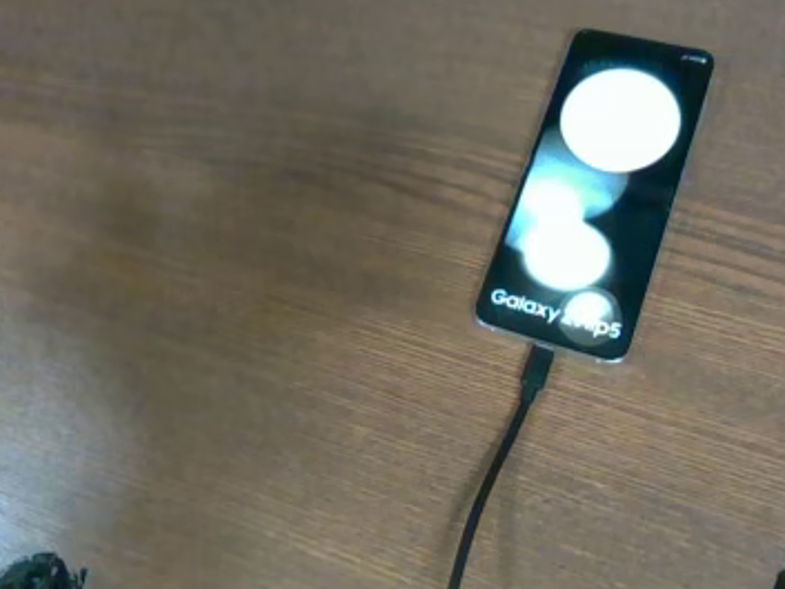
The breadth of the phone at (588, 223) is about 7.0 centimetres.
